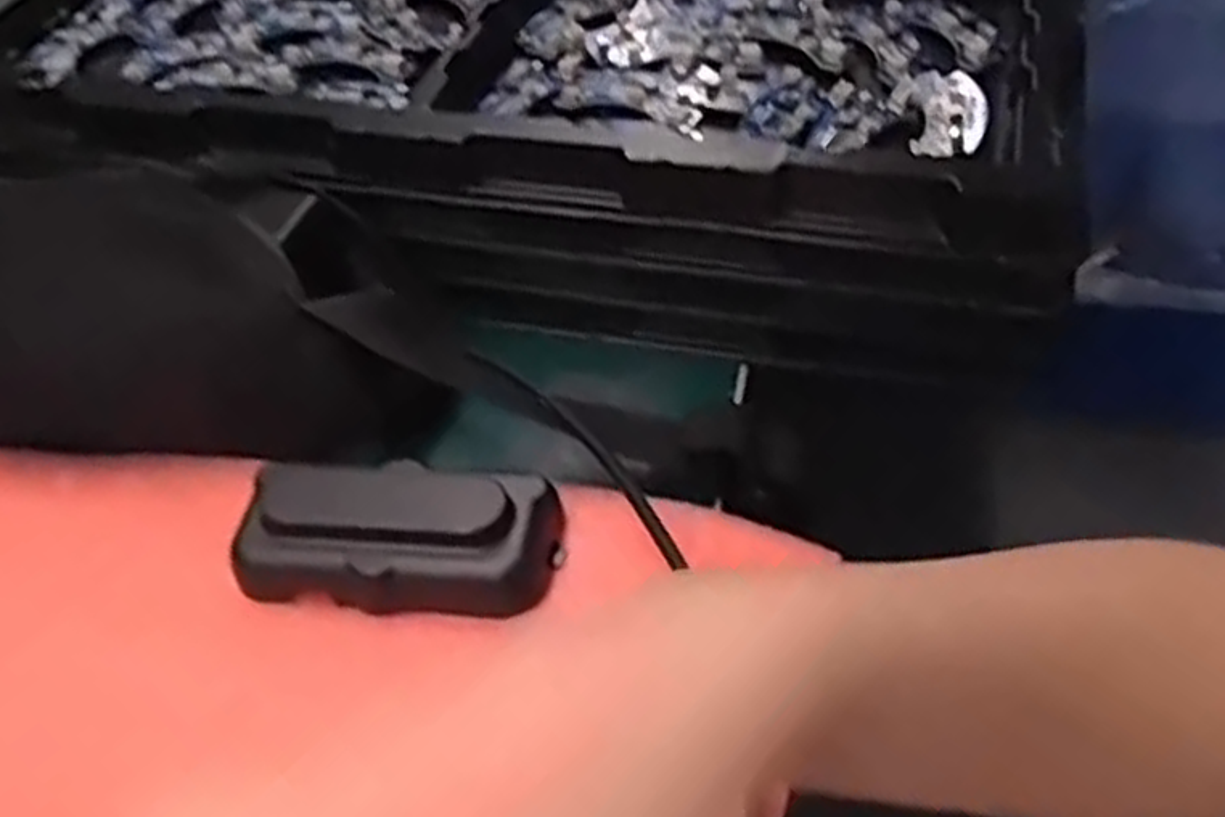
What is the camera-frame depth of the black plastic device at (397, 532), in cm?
37.6
